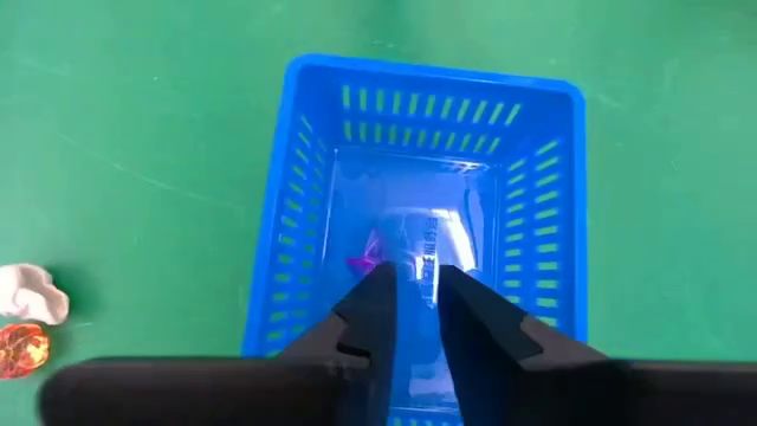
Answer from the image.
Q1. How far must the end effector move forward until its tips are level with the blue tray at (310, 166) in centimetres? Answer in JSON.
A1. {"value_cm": 6.4}

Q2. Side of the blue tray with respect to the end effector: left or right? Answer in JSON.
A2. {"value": "left"}

